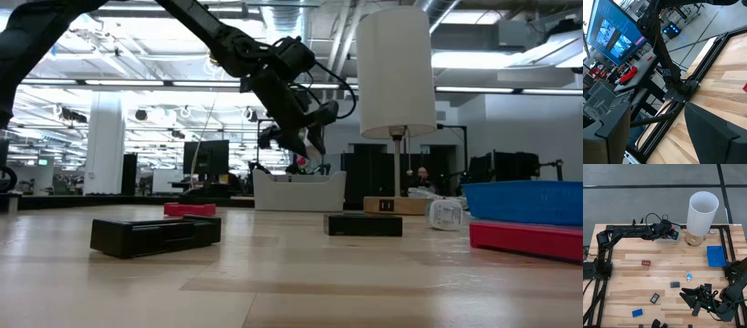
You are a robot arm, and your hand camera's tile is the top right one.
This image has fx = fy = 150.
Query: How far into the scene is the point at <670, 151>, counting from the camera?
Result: 56.6cm.
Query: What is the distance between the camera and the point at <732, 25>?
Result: 297.1cm.
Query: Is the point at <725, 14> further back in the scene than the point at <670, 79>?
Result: Yes.
